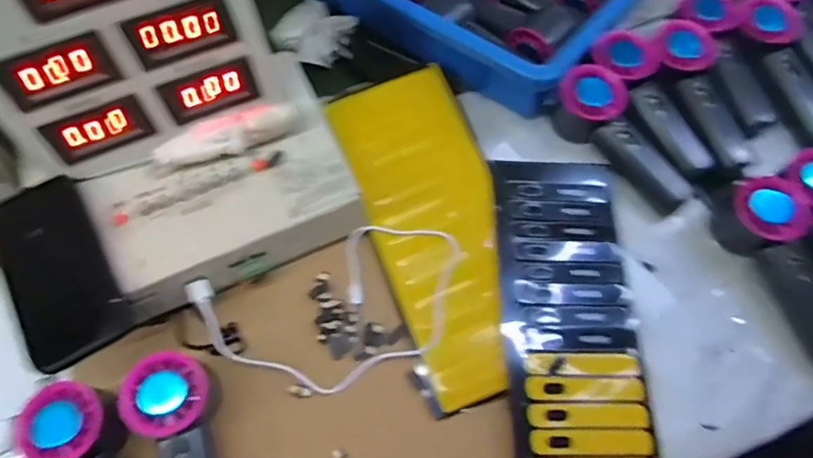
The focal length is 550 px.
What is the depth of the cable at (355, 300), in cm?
45.0
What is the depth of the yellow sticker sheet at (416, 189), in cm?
48.1
